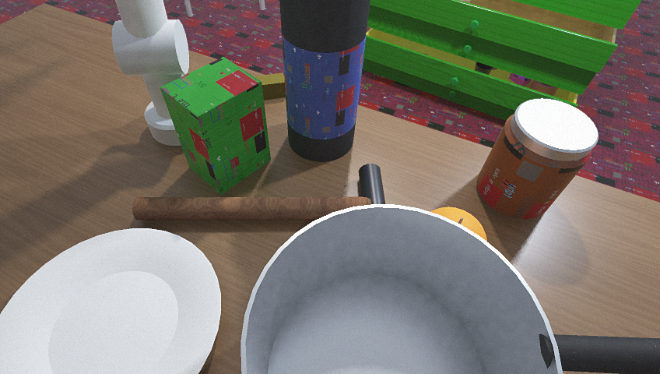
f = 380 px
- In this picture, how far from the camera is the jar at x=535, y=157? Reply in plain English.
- Along the camera's viewing axis, the jar at x=535, y=157 is 14.7 in out.
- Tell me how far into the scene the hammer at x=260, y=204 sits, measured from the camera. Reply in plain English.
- The hammer at x=260, y=204 appears at a camera distance of 16.2 in.
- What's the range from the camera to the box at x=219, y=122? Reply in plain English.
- Seen from the camera, the box at x=219, y=122 lies at a depth of 15.1 in.
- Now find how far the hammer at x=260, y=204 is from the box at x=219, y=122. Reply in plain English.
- distance from the box at x=219, y=122 to the hammer at x=260, y=204 is roughly 3.7 in
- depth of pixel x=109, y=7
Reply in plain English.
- From the viewpoint of this photo, pixel x=109, y=7 is 79.9 in away.
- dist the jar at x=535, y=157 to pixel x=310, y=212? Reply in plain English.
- The segment joining the jar at x=535, y=157 and pixel x=310, y=212 has a length of 9.2 in.
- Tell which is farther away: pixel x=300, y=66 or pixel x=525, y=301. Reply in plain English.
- Measured from the camera, the farther of pixel x=300, y=66 and pixel x=525, y=301 is pixel x=300, y=66.
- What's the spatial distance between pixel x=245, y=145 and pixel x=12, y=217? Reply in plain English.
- The estimated distance from pixel x=12, y=217 to pixel x=245, y=145 is 10.5 in.
